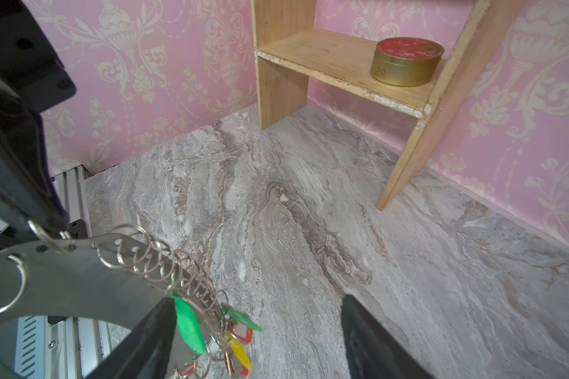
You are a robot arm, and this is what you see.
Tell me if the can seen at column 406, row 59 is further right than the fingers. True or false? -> true
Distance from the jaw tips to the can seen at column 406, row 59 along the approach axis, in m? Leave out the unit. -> 0.318
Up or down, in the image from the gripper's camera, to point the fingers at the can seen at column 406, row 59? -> up
